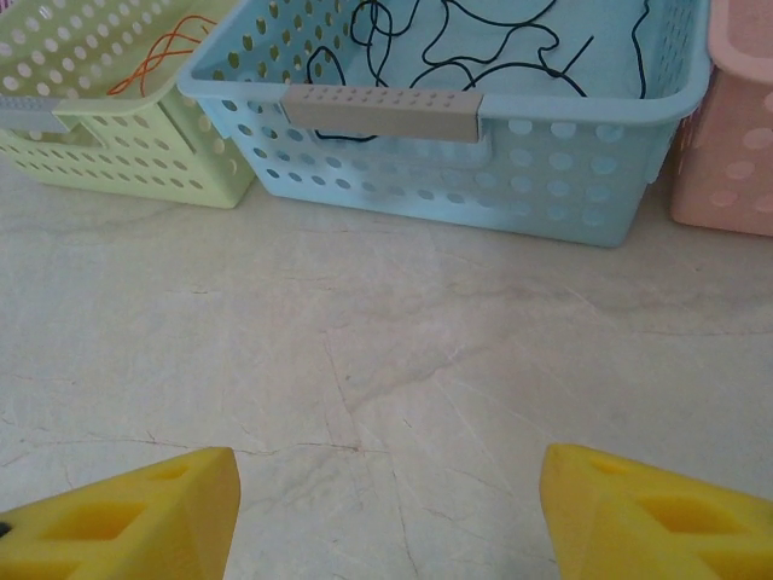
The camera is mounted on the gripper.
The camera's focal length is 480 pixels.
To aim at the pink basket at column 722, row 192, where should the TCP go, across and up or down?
right by 130 mm; up by 27 mm
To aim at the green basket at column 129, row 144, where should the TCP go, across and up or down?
left by 134 mm; up by 33 mm
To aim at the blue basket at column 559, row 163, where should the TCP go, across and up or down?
right by 63 mm; up by 38 mm
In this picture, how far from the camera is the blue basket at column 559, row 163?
172 mm
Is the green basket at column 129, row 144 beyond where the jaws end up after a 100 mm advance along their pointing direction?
yes
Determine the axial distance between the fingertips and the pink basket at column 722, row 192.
112 mm
